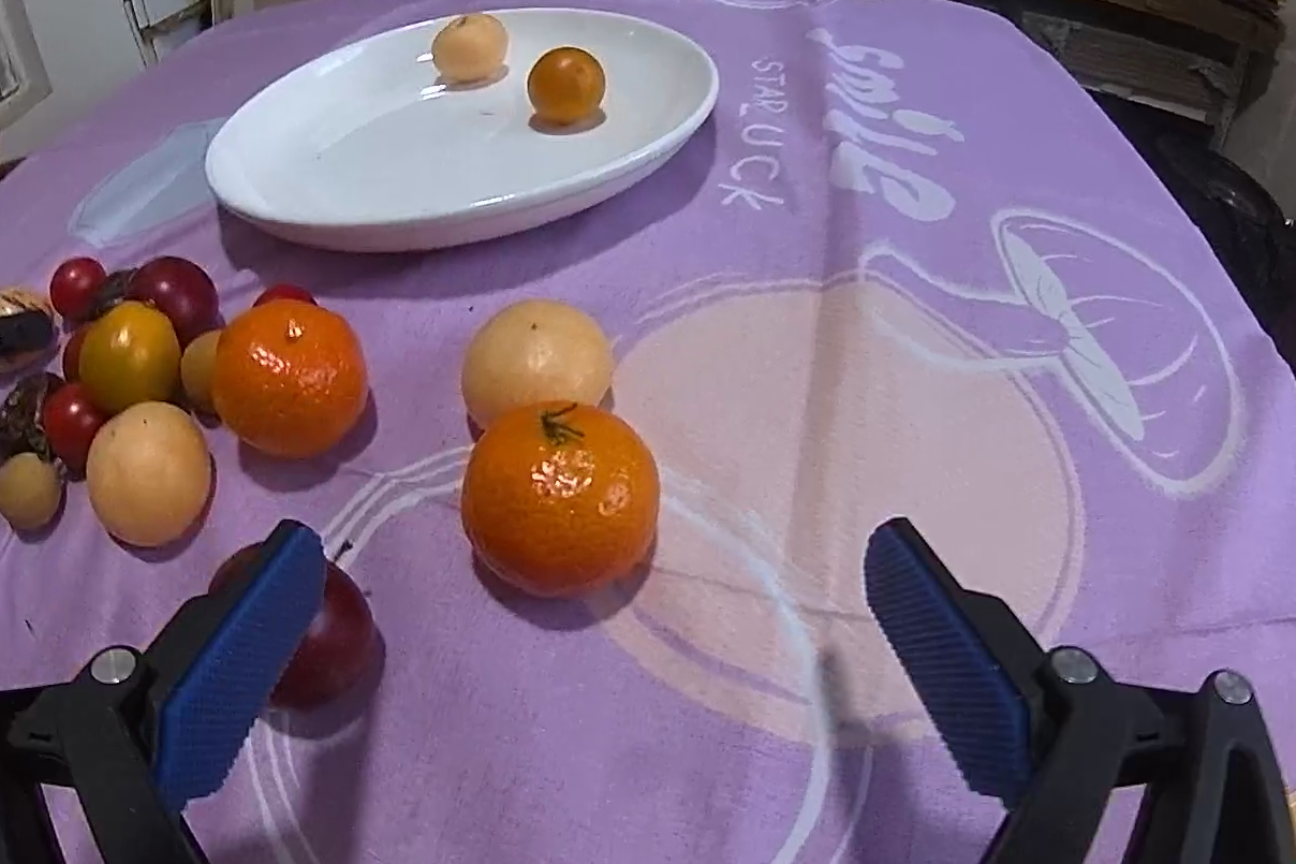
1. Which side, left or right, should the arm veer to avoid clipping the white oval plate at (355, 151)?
right
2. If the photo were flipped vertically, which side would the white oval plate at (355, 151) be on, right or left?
left
